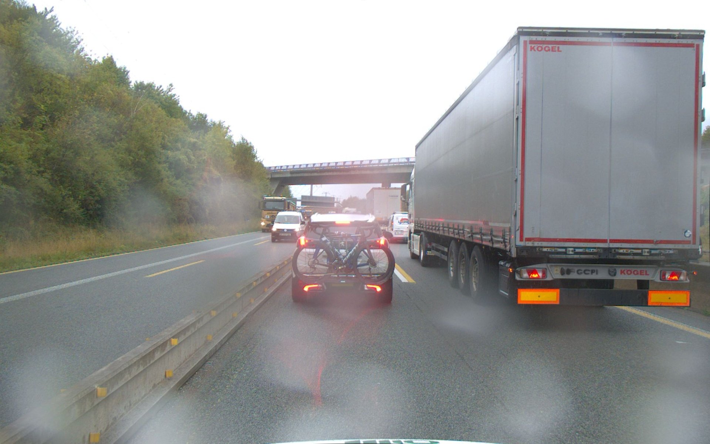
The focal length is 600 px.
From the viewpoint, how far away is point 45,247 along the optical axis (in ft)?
66.7

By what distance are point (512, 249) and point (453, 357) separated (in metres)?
1.86

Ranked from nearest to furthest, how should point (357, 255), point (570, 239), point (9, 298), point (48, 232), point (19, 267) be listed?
1. point (570, 239)
2. point (357, 255)
3. point (9, 298)
4. point (19, 267)
5. point (48, 232)

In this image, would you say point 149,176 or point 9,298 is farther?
point 149,176

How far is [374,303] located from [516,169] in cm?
303

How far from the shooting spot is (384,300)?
10.2 meters

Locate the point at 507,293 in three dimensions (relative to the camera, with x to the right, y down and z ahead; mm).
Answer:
(1973, 965, 7999)

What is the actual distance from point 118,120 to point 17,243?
22811mm

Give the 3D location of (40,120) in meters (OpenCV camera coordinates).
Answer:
(-16.46, -4.81, 30.69)

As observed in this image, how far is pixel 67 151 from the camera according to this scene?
2753 centimetres

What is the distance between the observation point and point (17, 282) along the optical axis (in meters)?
13.2

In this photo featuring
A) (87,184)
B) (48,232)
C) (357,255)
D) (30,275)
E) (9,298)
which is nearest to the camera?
(357,255)

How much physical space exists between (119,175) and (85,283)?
59.3 ft

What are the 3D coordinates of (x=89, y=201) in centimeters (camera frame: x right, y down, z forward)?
(-1315, -80, 2895)

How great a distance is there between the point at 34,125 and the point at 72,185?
4.75 m

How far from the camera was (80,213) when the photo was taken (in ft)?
91.0

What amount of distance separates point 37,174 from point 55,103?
23.0 feet

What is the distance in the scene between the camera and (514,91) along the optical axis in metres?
7.90

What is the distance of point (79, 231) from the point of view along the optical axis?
26.8m

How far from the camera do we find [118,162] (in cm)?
3646

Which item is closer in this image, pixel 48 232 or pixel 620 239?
pixel 620 239

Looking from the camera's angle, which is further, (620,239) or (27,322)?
(27,322)

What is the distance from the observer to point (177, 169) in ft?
160
